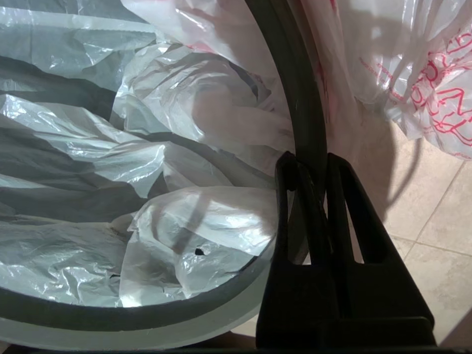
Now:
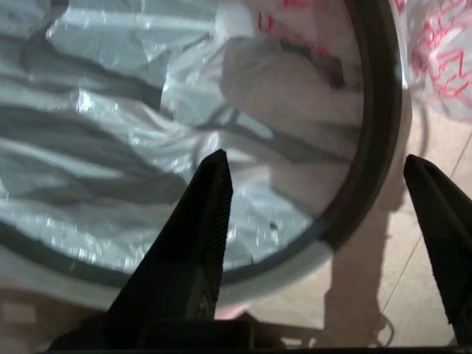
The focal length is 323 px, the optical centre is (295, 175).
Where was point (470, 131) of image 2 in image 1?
[460, 164]
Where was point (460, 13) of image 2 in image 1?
[466, 56]
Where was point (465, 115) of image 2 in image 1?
[458, 150]
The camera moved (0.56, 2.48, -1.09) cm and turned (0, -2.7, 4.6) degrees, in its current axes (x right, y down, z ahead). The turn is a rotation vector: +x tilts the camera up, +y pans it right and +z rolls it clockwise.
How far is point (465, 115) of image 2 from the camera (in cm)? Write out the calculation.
In image 1: (458, 150)
Lens distortion: small
With the camera's turn undone = (458, 150) rotated by (0, 2.7, -4.6) degrees = (475, 135)
Disparity in y = 135 - 115 = 20 px
Pixels from centre = 135 - 175 = -40 px
Depth = (focal length · move down - pixels from centre · move ahead) / disparity = (323 · 2.48 - (-40) · (-1.09)) / 20 = (801.04 - 43.6) / 20 = 757.44 / 20 = 37.9 cm
